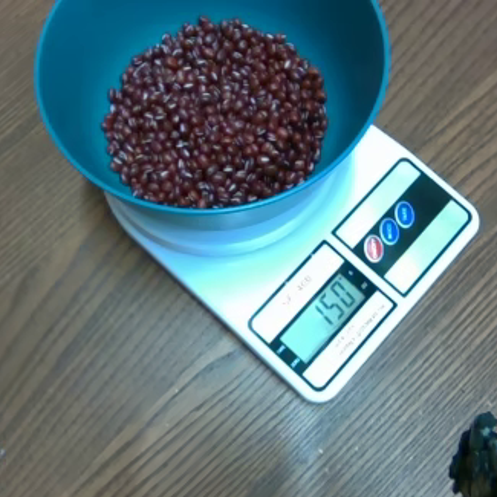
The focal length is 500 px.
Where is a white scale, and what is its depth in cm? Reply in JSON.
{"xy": [312, 277], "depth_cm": 28.1}
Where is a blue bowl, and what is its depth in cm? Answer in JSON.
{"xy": [98, 31], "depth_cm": 27.3}
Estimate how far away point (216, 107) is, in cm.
27.8
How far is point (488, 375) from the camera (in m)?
0.280
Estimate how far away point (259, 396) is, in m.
0.284
